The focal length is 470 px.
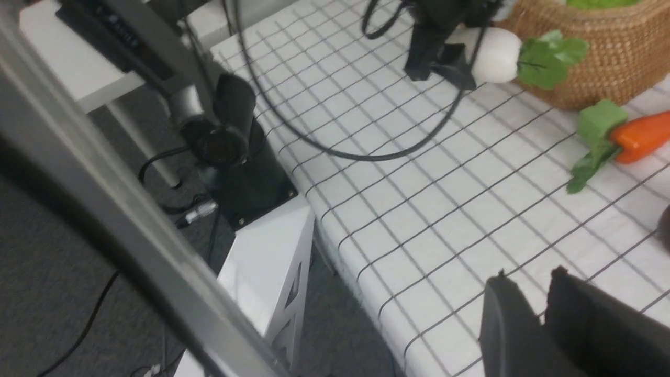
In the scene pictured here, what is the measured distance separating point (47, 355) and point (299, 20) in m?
1.368

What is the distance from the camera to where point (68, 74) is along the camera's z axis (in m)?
1.026

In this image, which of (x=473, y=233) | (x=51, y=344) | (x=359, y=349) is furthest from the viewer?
(x=51, y=344)

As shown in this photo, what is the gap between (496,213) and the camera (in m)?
0.524

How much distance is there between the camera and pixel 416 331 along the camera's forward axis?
0.464m

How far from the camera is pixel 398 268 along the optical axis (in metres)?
0.510

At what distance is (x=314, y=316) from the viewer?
138.8 centimetres

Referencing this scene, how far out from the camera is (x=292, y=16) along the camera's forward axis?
35.87 inches

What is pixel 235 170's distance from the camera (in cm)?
56.1

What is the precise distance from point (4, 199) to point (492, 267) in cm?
234.8

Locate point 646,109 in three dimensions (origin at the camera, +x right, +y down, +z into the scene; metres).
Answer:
(0.355, -0.104, 0.562)

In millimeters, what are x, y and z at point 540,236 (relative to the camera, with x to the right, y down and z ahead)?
(202, 41, 493)

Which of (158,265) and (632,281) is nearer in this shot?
(158,265)

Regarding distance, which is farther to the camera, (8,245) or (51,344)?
(8,245)

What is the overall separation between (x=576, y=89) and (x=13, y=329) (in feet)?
6.130

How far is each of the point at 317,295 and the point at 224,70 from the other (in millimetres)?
995

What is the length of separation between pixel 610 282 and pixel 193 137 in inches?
17.08

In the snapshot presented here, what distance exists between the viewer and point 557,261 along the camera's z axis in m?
0.473

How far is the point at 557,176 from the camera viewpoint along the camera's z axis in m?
0.534

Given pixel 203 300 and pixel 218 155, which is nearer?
pixel 203 300

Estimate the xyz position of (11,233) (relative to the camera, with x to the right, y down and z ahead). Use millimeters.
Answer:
(-1378, 152, 1968)

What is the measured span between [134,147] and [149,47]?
5.928 feet

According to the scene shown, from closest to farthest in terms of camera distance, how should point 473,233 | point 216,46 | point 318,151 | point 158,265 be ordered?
1. point 158,265
2. point 473,233
3. point 318,151
4. point 216,46
